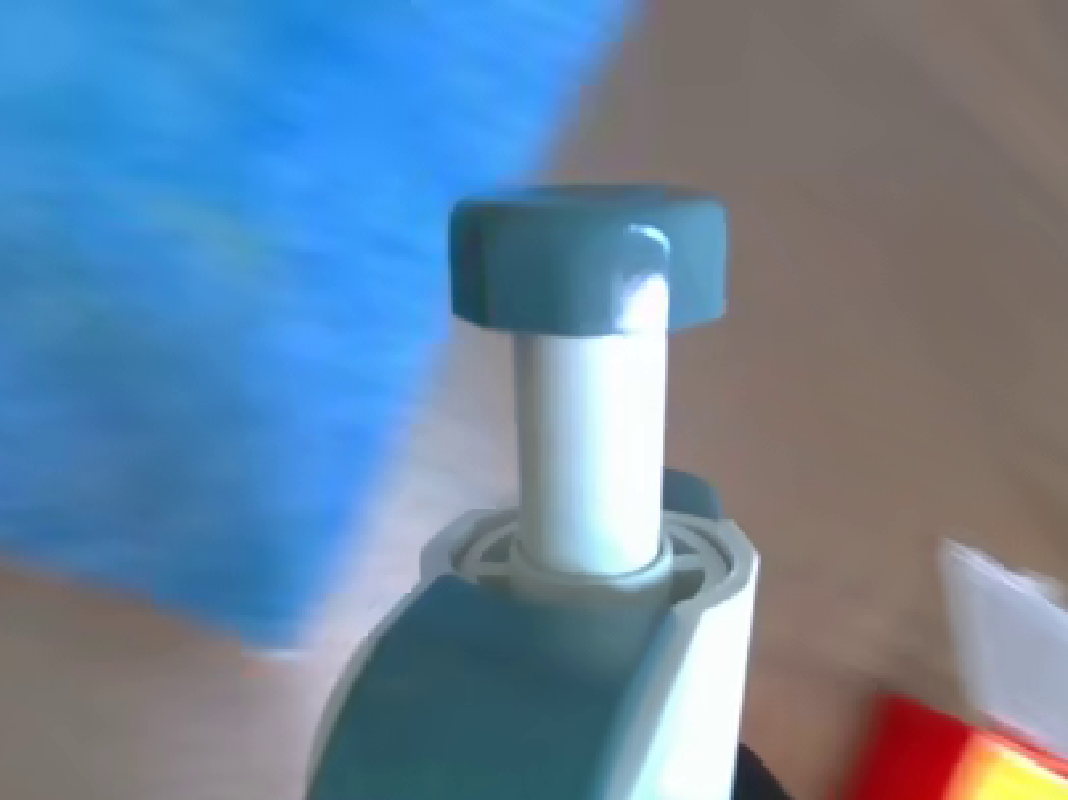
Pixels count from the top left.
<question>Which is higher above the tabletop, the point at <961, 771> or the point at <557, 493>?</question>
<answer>point at <557, 493></answer>
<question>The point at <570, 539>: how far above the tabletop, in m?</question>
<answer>0.23</answer>
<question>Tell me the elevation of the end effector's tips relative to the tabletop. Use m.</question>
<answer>0.22</answer>
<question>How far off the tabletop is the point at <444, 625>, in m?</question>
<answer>0.23</answer>
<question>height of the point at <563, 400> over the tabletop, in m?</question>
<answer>0.24</answer>
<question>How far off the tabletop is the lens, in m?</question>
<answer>0.30</answer>
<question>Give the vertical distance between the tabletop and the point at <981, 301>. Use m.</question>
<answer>0.00</answer>
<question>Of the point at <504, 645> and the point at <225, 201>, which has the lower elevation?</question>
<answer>point at <225, 201></answer>
